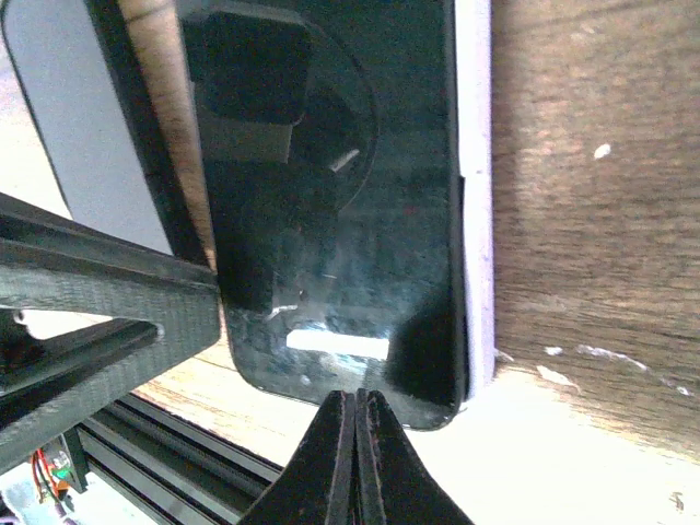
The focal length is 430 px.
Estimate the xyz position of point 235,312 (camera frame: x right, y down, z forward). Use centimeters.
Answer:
(-3.3, 1.5, 12.6)

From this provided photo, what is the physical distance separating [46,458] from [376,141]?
43.4 centimetres

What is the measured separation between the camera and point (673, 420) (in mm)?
88

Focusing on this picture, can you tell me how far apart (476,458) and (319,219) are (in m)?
0.080

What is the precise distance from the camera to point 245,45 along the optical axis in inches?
3.97

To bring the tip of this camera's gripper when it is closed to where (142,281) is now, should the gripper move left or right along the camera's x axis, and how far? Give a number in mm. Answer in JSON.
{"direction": "left", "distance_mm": 50}

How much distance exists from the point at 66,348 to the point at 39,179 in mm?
166

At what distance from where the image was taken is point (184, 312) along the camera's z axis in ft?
0.350

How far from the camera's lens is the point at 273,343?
0.399ft

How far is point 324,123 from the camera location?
95 millimetres

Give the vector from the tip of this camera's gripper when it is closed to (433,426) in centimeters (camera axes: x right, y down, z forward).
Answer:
(1.9, 0.5, 0.7)

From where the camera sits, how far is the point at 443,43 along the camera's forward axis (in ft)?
0.255

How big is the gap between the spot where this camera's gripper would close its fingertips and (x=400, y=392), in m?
0.014

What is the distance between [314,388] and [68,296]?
6.5 cm

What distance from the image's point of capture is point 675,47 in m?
0.071

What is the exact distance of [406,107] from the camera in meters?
0.084

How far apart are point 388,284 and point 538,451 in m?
0.059

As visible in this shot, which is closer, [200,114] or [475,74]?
[475,74]

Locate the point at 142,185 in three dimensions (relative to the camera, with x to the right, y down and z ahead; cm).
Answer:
(-7.5, -2.8, 15.5)

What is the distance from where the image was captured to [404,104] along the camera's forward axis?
0.085 meters

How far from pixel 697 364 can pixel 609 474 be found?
0.113 feet

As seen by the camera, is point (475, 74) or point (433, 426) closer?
point (475, 74)

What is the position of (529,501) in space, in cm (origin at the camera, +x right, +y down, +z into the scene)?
(4.9, 6.4, 11.4)

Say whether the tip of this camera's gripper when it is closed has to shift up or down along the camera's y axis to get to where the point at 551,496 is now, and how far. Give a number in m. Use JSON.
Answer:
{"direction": "down", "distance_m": 0.026}
